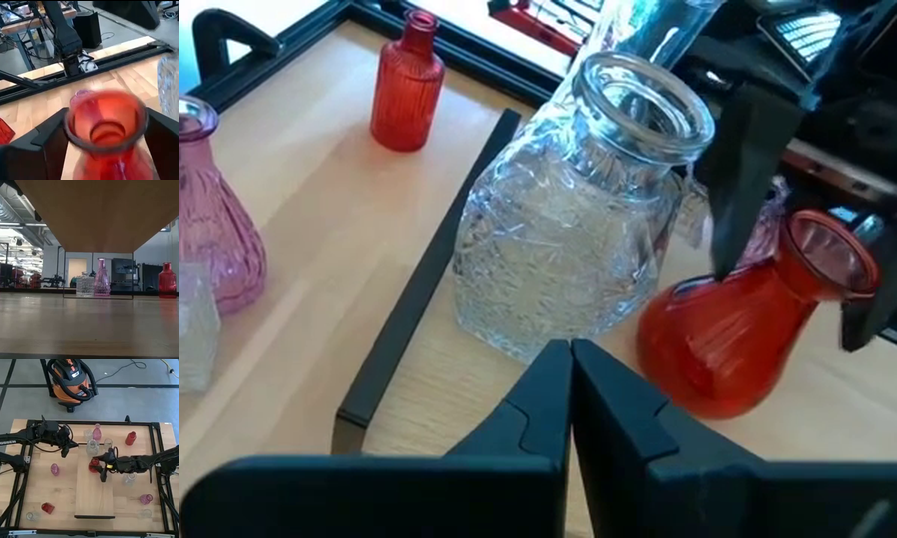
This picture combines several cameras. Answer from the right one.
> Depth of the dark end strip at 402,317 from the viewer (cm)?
18.1 centimetres
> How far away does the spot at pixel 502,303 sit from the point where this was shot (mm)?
192 millimetres
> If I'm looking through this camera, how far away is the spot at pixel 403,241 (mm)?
424 millimetres
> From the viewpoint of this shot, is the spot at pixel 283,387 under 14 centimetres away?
nope
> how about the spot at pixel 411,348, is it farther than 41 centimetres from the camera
nope
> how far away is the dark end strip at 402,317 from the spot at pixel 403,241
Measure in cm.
25.6 centimetres
